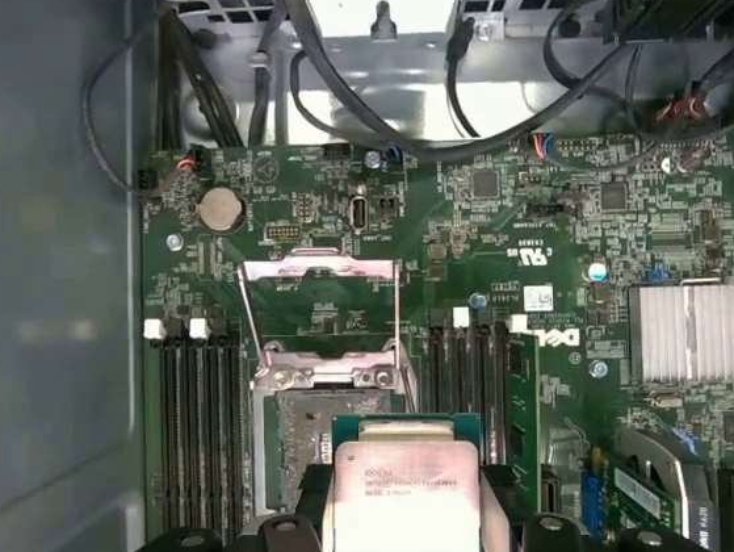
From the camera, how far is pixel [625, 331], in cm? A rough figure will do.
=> Around 23 centimeters.
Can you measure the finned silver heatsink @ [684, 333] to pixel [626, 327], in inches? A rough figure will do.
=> It comes to 1 inch.
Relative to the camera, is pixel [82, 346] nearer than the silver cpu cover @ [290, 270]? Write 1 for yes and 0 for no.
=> 1
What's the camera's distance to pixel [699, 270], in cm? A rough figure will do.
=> Approximately 23 centimeters.
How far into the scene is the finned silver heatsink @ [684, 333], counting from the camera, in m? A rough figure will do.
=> About 0.22 meters.
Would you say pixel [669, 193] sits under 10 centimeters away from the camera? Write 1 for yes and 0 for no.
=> 0
